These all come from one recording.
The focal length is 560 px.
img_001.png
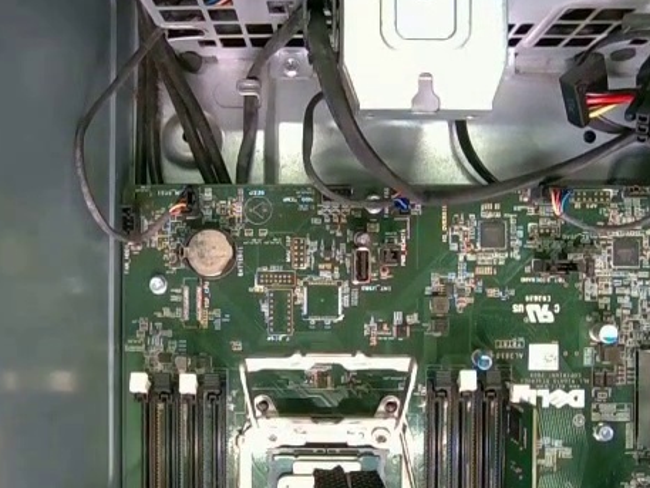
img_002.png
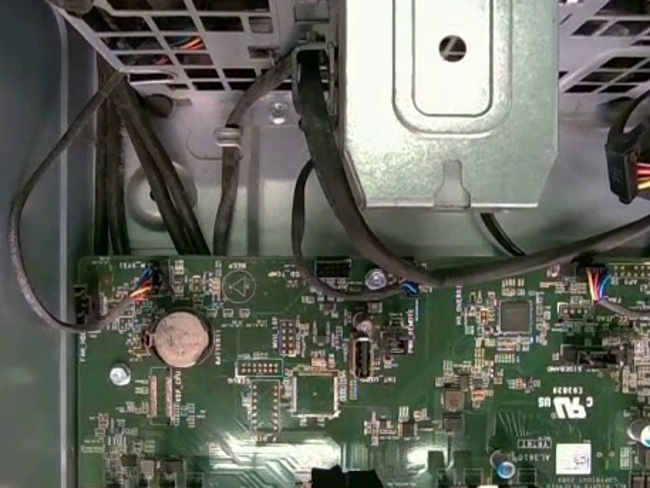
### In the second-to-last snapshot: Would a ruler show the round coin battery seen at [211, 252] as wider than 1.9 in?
No.

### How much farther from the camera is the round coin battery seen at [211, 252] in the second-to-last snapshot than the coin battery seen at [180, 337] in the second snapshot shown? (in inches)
1.6 in.

